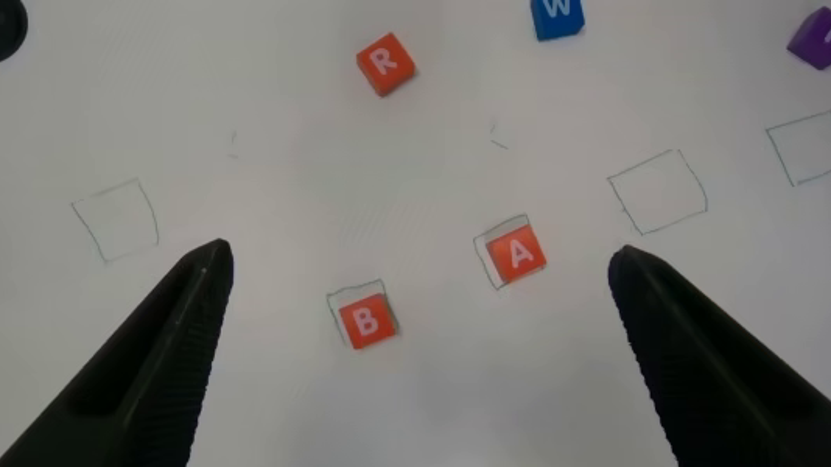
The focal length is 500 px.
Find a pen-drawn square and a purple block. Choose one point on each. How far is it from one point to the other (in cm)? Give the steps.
Pen-drawn square: pixel (659, 189), depth ~ 35.8 cm
Purple block: pixel (825, 33), depth ~ 35.1 cm
Difference in the image plane ~ 15.7 cm
Depth difference = 35.8 - 35.1 = 0.7 cm
Straight-line distance = sqrt(difference in the image plane**2 + depth difference**2) = sqrt(15.7**2 + 0.7**2) = 15.7 cm
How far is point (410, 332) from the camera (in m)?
0.349
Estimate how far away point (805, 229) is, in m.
0.359
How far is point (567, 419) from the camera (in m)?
0.347
